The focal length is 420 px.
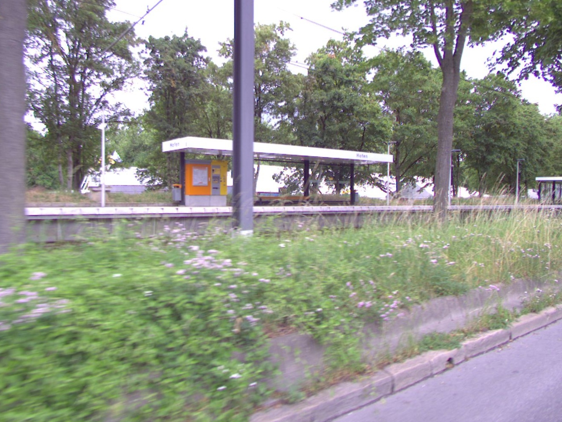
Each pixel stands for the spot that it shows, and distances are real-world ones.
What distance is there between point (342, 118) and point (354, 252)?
23304mm

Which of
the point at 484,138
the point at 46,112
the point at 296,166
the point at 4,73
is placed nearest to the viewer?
the point at 4,73

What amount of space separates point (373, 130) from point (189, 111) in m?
12.9

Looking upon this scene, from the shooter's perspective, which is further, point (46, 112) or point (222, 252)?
point (46, 112)

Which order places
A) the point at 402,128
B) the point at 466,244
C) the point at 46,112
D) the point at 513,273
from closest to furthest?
1. the point at 513,273
2. the point at 466,244
3. the point at 46,112
4. the point at 402,128

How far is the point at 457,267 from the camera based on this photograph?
241 inches

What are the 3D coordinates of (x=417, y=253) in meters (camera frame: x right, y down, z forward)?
(1.71, 0.51, 5.54)

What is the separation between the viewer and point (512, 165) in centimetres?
4651

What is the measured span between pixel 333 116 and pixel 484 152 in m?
16.7

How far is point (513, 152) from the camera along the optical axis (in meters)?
44.7

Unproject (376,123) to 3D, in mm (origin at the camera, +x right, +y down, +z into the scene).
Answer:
(6167, -5502, 28118)

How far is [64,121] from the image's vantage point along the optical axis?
18.6m

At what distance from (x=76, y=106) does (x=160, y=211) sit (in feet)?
26.7

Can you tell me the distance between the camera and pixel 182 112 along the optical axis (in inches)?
1028

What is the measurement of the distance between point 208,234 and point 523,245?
513 centimetres

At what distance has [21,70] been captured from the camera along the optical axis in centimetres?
381

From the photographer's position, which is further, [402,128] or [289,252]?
[402,128]

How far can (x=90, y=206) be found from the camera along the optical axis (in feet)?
46.7

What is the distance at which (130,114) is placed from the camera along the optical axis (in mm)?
23041

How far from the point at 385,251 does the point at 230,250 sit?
6.00 feet

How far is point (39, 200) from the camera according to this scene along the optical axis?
1571 centimetres

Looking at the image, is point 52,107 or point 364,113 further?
point 364,113

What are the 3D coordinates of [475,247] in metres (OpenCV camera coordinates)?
(2.78, 0.50, 6.39)
